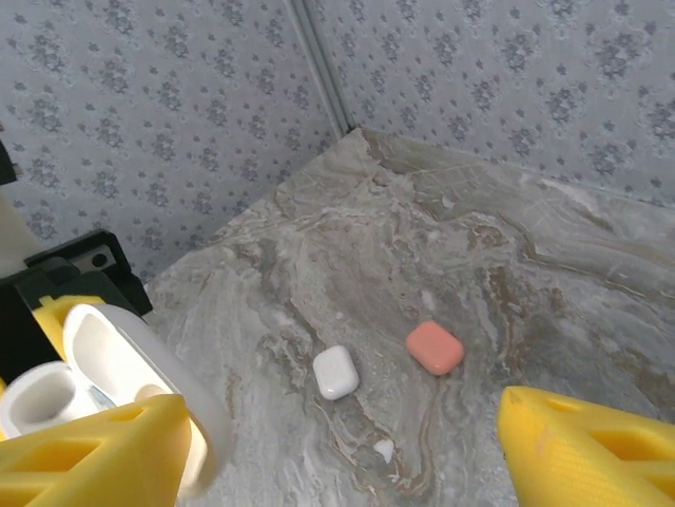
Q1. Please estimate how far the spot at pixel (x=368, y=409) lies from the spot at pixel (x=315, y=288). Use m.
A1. 0.196

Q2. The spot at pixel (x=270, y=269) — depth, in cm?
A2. 63.7

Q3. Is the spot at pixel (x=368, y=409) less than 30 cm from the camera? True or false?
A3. false

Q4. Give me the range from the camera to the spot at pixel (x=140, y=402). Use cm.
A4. 8.5

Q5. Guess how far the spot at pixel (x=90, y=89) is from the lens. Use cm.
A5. 62.3

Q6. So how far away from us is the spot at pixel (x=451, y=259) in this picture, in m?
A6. 0.525

